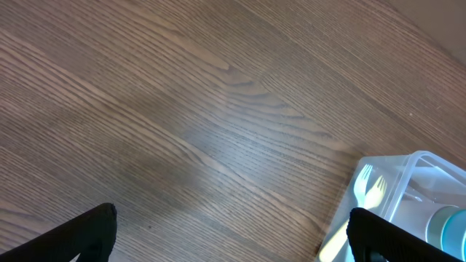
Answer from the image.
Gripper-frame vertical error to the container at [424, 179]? 13.8 cm down
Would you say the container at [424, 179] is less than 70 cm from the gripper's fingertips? yes
